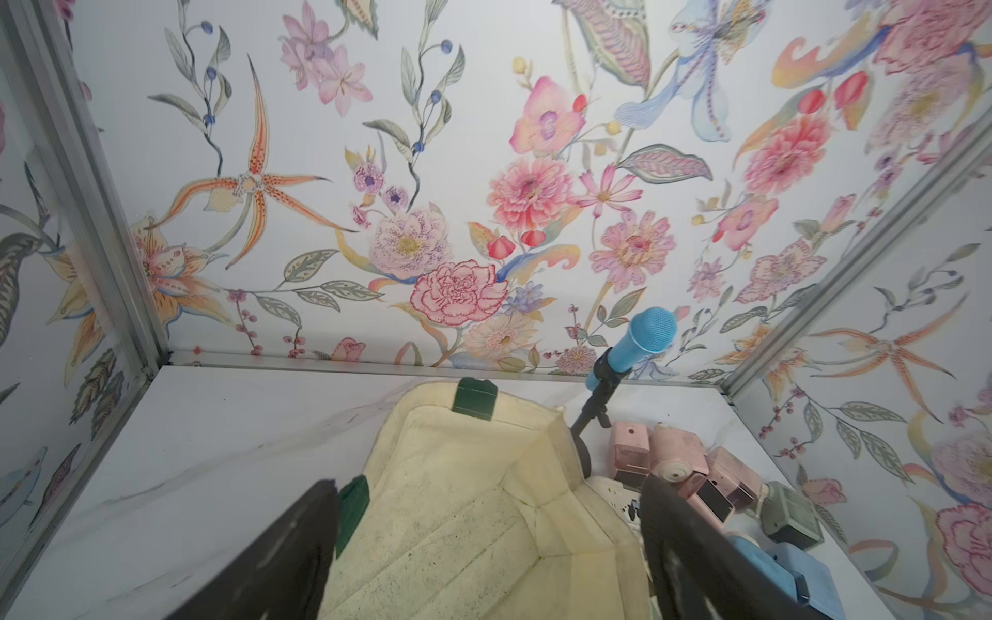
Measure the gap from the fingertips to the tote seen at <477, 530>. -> Approximately 425 millimetres.
